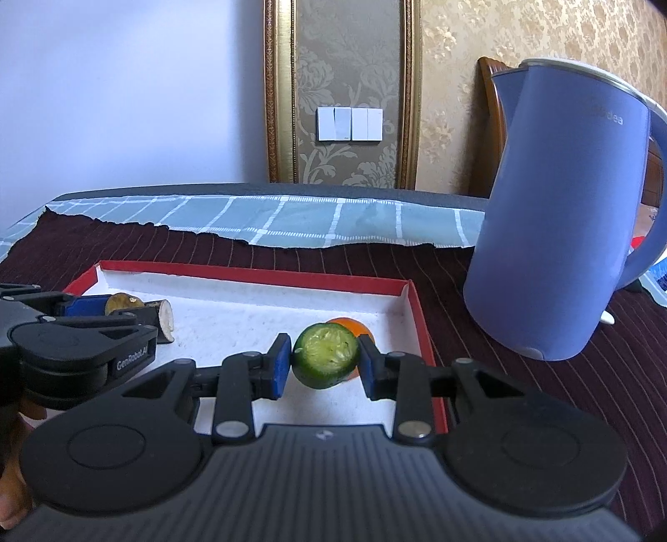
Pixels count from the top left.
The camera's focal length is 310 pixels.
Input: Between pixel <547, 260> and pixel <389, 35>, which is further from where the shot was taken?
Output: It would be pixel <389, 35>.
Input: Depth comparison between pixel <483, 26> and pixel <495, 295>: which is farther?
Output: Looks like pixel <483, 26>.
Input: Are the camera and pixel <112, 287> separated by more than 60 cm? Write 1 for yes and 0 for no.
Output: 0
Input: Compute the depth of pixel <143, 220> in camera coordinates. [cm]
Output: Maybe 45.2 cm.
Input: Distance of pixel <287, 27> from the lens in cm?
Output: It's 58.6 cm away.
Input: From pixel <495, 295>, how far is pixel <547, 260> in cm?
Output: roughly 5.9 cm
